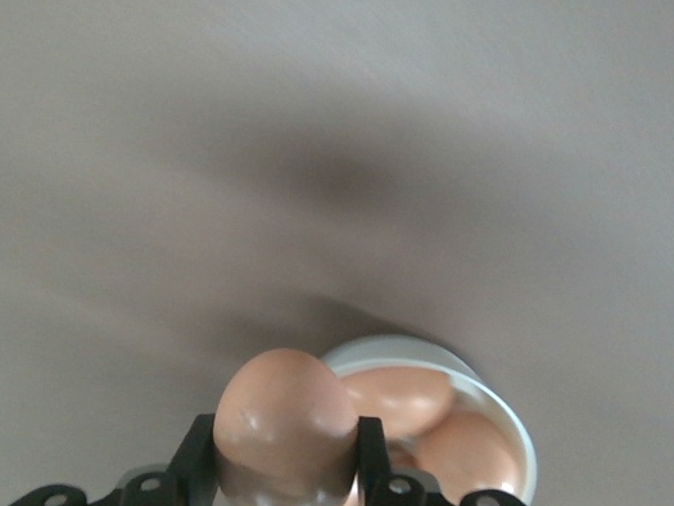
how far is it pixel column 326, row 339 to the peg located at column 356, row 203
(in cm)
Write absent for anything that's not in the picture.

absent

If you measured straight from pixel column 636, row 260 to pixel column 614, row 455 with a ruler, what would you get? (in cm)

~10.7 cm

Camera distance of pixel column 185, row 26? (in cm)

Looks like 21.0 cm.

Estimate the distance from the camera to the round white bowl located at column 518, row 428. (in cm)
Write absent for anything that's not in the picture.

Looks like 21.9 cm.

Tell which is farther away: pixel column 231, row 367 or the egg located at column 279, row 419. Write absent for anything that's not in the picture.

It's pixel column 231, row 367.

